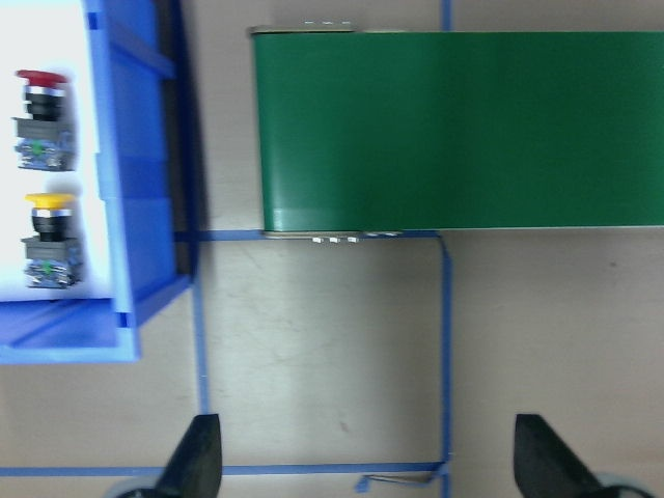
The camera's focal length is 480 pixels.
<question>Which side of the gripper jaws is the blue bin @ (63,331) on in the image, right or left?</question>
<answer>Left.</answer>
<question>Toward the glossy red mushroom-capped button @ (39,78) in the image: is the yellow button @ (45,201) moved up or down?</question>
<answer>Up.</answer>
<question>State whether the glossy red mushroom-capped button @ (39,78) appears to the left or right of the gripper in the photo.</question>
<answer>Left.</answer>
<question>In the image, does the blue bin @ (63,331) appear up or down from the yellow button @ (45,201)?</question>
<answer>Down.</answer>
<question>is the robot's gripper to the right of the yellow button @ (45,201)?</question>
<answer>Yep.</answer>
